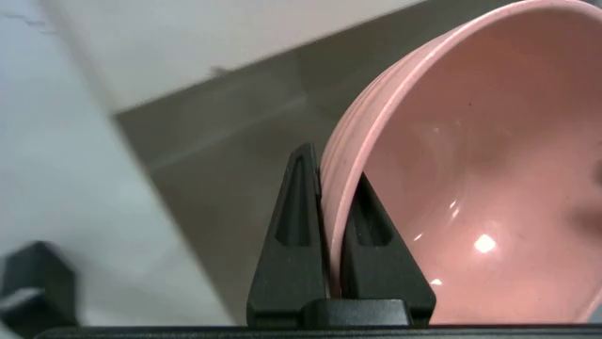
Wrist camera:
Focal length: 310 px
Input: If I'm looking through this camera, how far away is the spot at (117, 116)? Reply in plain English.
Output: Seen from the camera, the spot at (117, 116) lies at a depth of 10 centimeters.
Input: What's the depth of the spot at (72, 222) in this frame? Reply in plain English.
Output: The distance between the camera and the spot at (72, 222) comes out to 10 centimeters.
Input: How far away does the spot at (467, 271) sit from the point where this was shot? Reply in plain English.
Output: The camera is separated from the spot at (467, 271) by 16 centimeters.
Input: Tell me how far into the scene the spot at (578, 100) sits, measured from the camera. Reply in plain English.
Output: Along the camera's viewing axis, the spot at (578, 100) is 13 centimeters out.
Input: depth of the spot at (562, 235)
Reply in plain English.
Output: The spot at (562, 235) lies at roughly 15 centimeters from the camera.
Input: Depth of the spot at (557, 282) from the viewer? Reply in plain English.
Output: The range from the camera to the spot at (557, 282) is 15 centimeters.
Input: Tell me how far into the scene the spot at (571, 169) sits, measured from the camera. Reply in plain English.
Output: Looking through the camera, the spot at (571, 169) is about 15 centimeters away.
Input: I'd like to know the distance between the spot at (467, 271) and the spot at (578, 100). Reply in plain English.
Output: The real-world distance between the spot at (467, 271) and the spot at (578, 100) is approximately 9 centimeters.
